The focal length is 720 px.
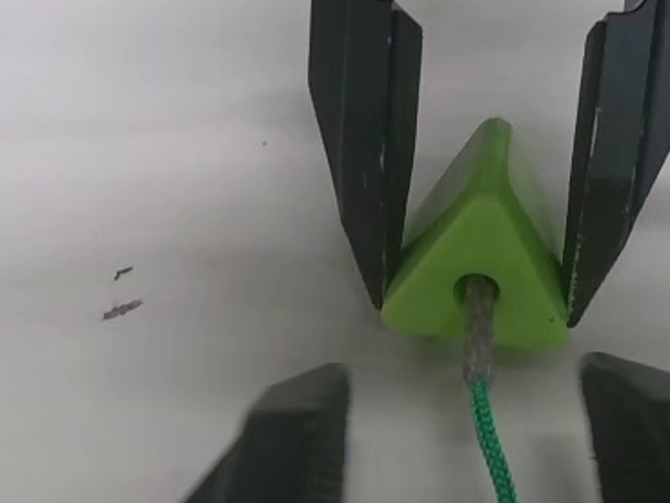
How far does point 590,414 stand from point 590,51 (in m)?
0.055

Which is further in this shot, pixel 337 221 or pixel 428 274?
pixel 337 221

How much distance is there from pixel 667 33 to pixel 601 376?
0.175 feet

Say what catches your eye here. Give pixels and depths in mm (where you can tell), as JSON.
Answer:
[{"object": "light green block", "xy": [476, 254], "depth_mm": 111}, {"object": "lace", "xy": [501, 482]}]

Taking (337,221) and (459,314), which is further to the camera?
(337,221)

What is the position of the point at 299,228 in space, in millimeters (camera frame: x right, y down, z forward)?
(-7, -4, 151)

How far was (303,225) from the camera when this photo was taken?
152 mm

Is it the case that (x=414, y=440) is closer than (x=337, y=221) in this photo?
Yes

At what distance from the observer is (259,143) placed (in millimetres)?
173

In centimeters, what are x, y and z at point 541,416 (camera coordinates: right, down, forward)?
(3.4, 2.7, 11.4)

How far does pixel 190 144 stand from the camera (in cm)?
17.5

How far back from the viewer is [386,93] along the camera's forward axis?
116 millimetres

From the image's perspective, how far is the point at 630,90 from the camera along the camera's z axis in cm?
10.7

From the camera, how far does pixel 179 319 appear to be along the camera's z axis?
138 millimetres

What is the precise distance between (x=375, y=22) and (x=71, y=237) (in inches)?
3.20

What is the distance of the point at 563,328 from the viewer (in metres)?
0.115

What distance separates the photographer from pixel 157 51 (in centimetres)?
20.6

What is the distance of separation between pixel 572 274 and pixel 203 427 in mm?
66
